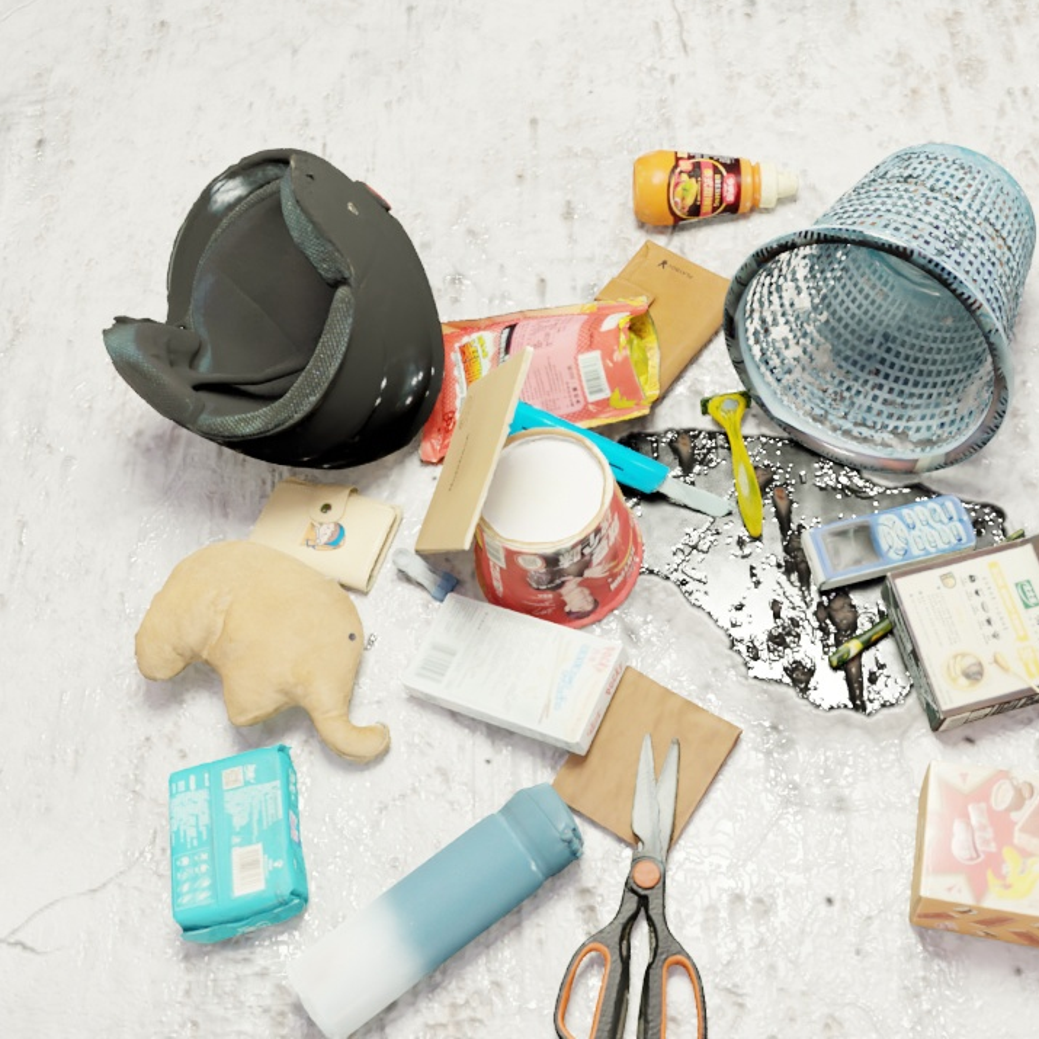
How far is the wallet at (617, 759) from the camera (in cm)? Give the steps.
Edges: (683, 697), (604, 829)
Actual size across the line of sight ≈ 11.2 cm
Size in the image = √((683 − 604)² + (829 − 697)²) = 154 px
Focal length ≈ 1330 px
Depth = focal length × actual size / size in the image = 1330 × 11.2 / 154 = 96.7 cm
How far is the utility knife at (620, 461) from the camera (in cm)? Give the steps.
Edges: (512, 415), (729, 512)
Actual size across the line of sight ≈ 19.1 cm
Size in the image = √((729 − 512)² + (512 − 415)²) = 238 px
Depth = focal length × actual size / size in the image = 1330 × 19.1 / 238 = 106.7 cm
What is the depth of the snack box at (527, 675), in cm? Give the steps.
Edges: (423, 638), (608, 704)
Actual size across the line of sight ≈ 14.8 cm
Size in the image = √((608 − 423)² + (704 − 638)²) = 196 px
Depth = focal length × actual size / size in the image = 1330 × 14.8 / 196 = 100.4 cm
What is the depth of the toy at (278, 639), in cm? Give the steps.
Edges: (144, 614), (390, 744)
Actual size across the line of sight ≈ 21.4 cm
Size in the image = √((390 − 144)² + (744 − 614)²) = 278 px
Depth = focal length × actual size / size in the image = 1330 × 21.4 / 278 = 102.4 cm
